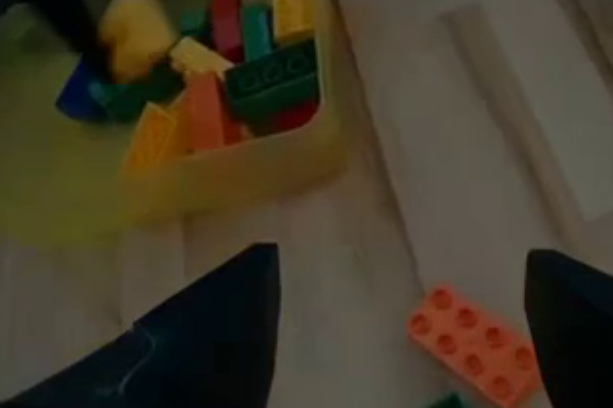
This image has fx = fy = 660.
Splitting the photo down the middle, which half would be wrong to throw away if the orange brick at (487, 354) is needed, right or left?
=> right
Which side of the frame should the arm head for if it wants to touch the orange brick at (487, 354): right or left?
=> right
